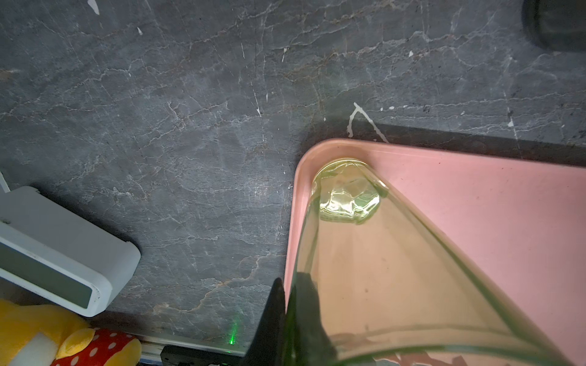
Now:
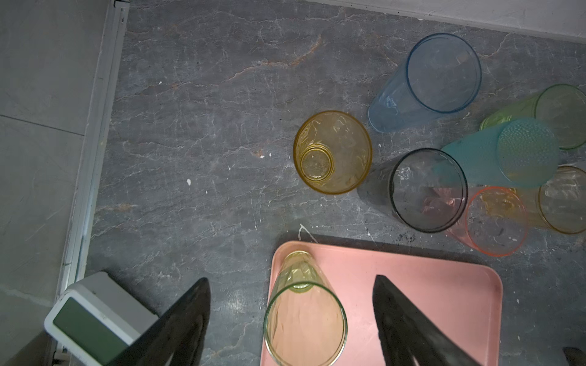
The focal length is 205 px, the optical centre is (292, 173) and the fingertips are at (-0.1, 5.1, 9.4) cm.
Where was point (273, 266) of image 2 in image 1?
[296, 184]
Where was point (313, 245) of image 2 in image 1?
[378, 146]
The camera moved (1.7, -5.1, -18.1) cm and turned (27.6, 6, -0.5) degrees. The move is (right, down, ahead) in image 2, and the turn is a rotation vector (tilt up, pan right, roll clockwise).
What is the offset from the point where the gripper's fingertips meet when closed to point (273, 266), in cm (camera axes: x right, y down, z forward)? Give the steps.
Same point in image 1: (296, 184)
Lens distortion: small, but non-square pixels can throw off triangulation
Depth ≈ 33.3 cm
Right of the camera ≈ -3.2 cm
Down from the camera ≈ 14.2 cm
Offset = (right, down, depth) − fingertips = (-3.2, 14.2, 33.3) − (-0.1, 5.1, 9.4) = (-3.1, 9.1, 23.9) cm
Would the fingertips close on that exact spot? no
